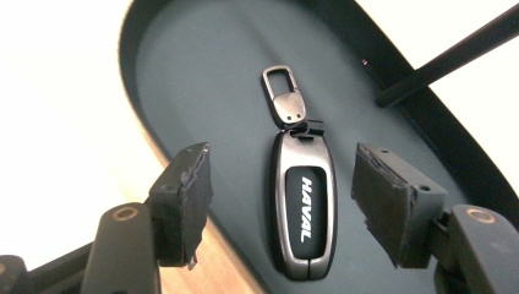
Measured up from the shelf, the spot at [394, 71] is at 17 millimeters.
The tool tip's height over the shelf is 60 millimeters.
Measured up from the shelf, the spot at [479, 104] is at 0 millimeters.
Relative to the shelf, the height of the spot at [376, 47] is 17 millimeters.
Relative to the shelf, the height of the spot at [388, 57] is 20 millimeters.
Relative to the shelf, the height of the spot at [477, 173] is 17 millimeters.
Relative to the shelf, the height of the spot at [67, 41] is 0 millimeters.
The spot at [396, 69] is 20 millimeters above the shelf.
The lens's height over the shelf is 169 millimeters.
